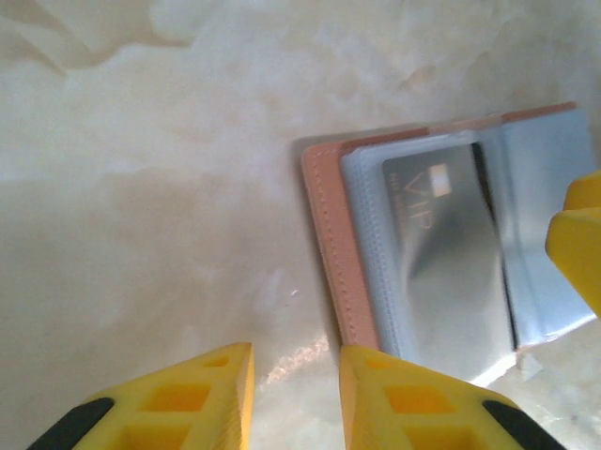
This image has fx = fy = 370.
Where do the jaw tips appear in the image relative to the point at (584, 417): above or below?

above

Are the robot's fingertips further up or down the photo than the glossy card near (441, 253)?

down

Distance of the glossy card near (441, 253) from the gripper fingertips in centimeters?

7.0

